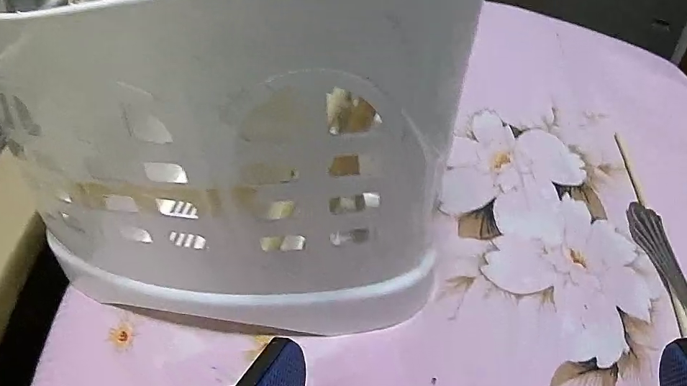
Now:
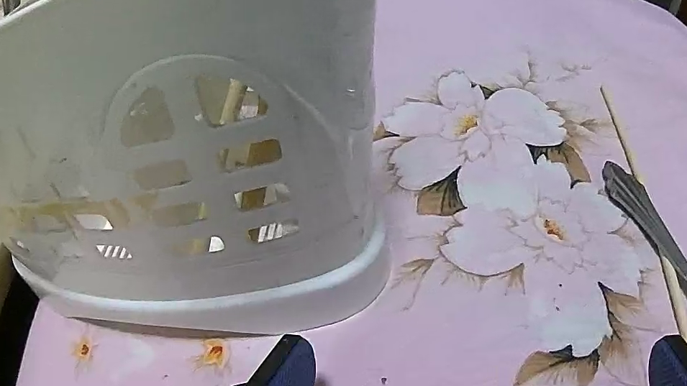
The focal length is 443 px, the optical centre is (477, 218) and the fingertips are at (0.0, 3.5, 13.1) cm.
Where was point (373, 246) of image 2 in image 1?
[428, 260]
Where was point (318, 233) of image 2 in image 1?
[390, 242]
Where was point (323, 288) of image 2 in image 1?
[381, 294]
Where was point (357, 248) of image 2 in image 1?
[416, 261]
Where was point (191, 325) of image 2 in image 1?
[247, 320]
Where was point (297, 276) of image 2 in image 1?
[359, 281]
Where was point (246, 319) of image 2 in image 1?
[303, 318]
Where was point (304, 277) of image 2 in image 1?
[366, 282]
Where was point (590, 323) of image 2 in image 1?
[611, 340]
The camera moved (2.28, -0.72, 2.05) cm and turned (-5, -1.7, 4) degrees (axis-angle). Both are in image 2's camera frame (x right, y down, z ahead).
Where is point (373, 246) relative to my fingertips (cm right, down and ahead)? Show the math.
Match in image 1: (428, 260)
Lens distortion: small
Without the rotation = (428, 260) rotated by (5, 1.7, -4) degrees = (443, 224)
Disparity in x = 443 - 373 = 70 px
Pixels from centre = 443 - 477 = -34 px
Depth = (focal length · move right - pixels from centre · move ahead) / disparity = (443 · 2.28 - (-34) · 2.05) / 70 = (1010.04 - (-69.7)) / 70 = 1079.74 / 70 = 15.4 cm
Right of the camera = (x - centre x) · depth / focal length = (373 - 477) · 15.4 / 443 = -3.6 cm
Down from the camera = (y - centre y) · depth / focal length = (246 - 218) · 15.4 / 443 = 1.0 cm
From the fingertips = (right, down, depth) - fingertips = (-3.6, 1.0, 15.4) - (0.0, 3.5, 13.1) = (-3.6, -2.5, 2.3) cm
Between the fingers? no
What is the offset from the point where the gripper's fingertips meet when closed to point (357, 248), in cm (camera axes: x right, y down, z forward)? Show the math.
Match in image 1: (416, 261)
Lens distortion: small
Without the rotation = (416, 261) rotated by (5, 1.7, -4) degrees = (431, 226)
Disparity in x = 431 - 357 = 74 px
Pixels from centre = 431 - 477 = -46 px
Depth = (focal length · move right - pixels from centre · move ahead) / disparity = (443 · 2.28 - (-46) · 2.05) / 74 = (1010.04 - (-94.3)) / 74 = 1104.34 / 74 = 14.9 cm
Right of the camera = (x - centre x) · depth / focal length = (357 - 477) · 14.9 / 443 = -4.0 cm
Down from the camera = (y - centre y) · depth / focal length = (248 - 218) · 14.9 / 443 = 1.0 cm
From the fingertips = (right, down, depth) - fingertips = (-4.0, 1.0, 14.9) - (0.0, 3.5, 13.1) = (-4.0, -2.5, 1.8) cm
Between the fingers? no
